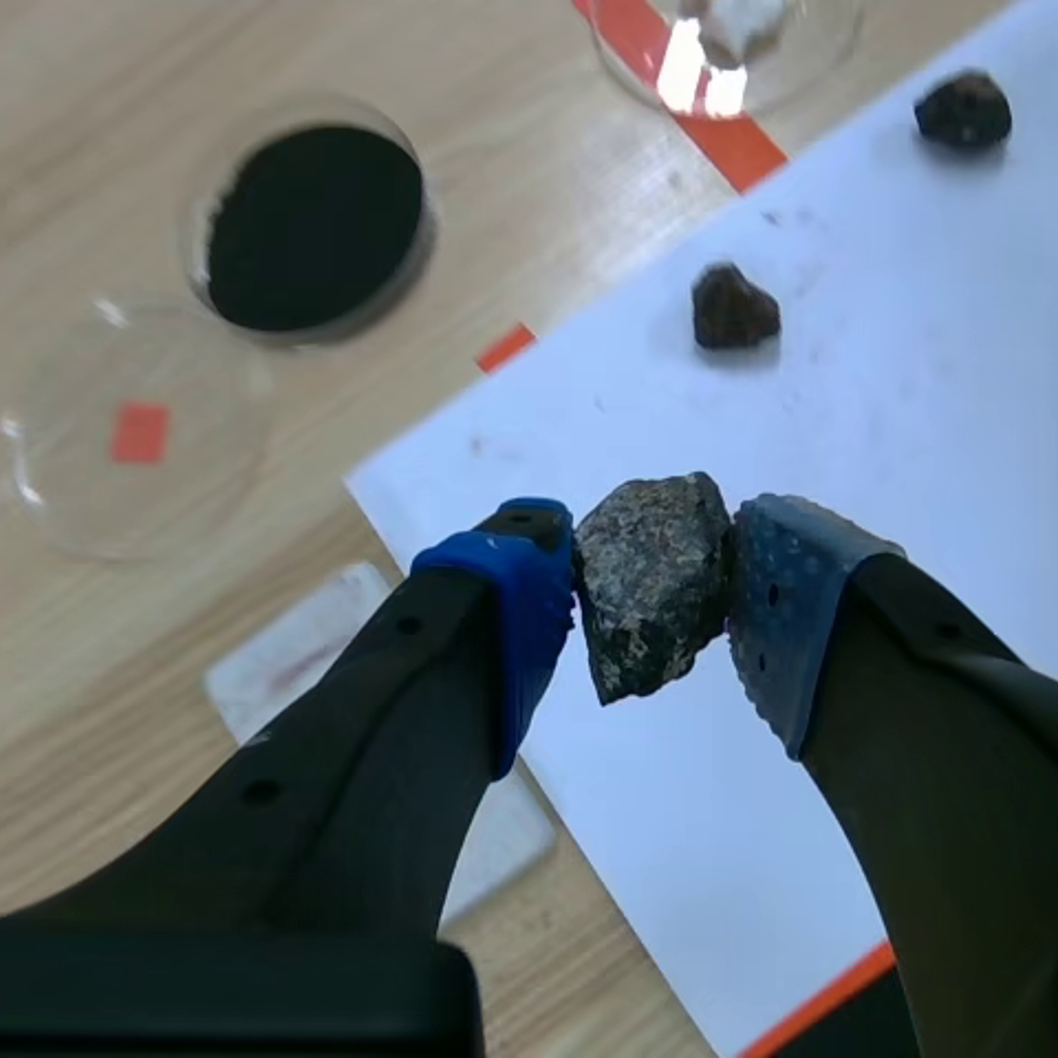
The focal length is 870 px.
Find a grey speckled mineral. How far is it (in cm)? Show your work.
Location: (651, 569)
Opposite edges: (646, 480), (670, 681)
Size in the image = √((670 − 646)² + (681 − 480)²) = 202 px
Real size ≈ 3.4 cm
Depth = focal length × real size / size in the image = 870 × 3.4 / 202 = 14.6 cm
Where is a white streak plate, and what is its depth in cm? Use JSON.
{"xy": [298, 649], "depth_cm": 25.8}
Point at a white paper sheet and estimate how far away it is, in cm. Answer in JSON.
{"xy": [968, 417], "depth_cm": 25.7}
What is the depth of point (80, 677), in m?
0.28
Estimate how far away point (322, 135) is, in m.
0.30
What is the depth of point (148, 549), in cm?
28.2
